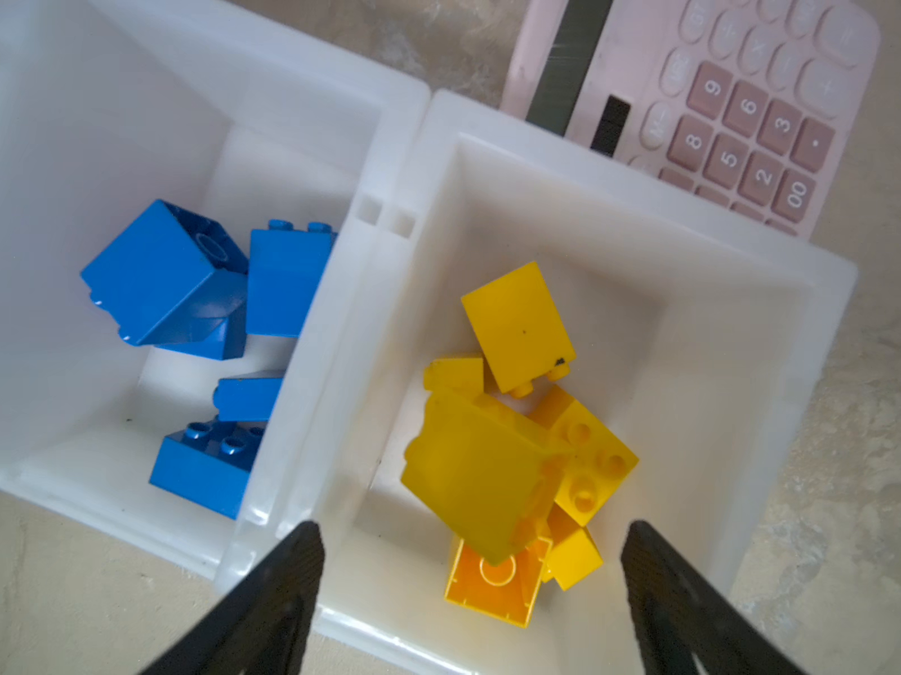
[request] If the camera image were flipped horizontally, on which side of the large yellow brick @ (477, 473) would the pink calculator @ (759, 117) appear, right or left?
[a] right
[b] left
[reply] b
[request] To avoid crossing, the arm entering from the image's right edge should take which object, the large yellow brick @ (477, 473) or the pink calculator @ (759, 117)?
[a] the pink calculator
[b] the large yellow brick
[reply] a
